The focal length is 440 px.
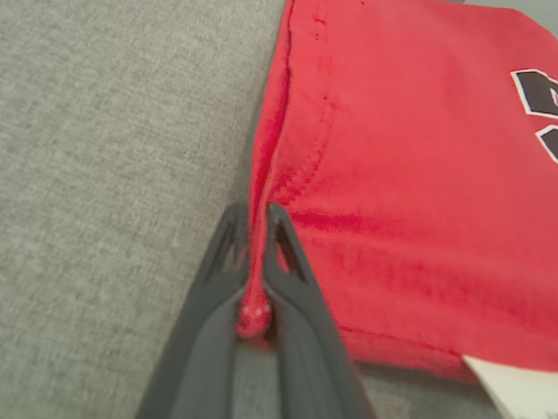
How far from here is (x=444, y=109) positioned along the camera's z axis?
18.8 centimetres

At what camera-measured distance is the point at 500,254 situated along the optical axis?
0.14 meters

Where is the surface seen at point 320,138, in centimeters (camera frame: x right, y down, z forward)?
(1.4, -2.4, 14.3)

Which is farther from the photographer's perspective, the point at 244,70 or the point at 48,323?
the point at 244,70

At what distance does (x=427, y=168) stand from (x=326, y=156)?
0.04 metres

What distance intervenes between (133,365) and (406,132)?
0.12 m

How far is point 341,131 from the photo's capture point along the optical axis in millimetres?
150

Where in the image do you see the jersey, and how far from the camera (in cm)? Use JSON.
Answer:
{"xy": [429, 199], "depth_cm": 14.6}

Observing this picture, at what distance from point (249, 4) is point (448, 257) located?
0.438 feet

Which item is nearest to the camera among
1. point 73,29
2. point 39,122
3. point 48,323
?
point 48,323

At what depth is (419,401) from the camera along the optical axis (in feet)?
0.38

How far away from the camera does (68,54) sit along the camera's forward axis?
12.7cm

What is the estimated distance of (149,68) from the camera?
0.452 feet

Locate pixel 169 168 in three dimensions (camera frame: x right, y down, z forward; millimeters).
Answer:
(-30, -12, 119)

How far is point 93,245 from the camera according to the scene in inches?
3.90

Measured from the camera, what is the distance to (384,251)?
0.414 feet

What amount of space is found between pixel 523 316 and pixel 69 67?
5.97 inches

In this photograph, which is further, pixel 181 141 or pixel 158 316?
pixel 181 141
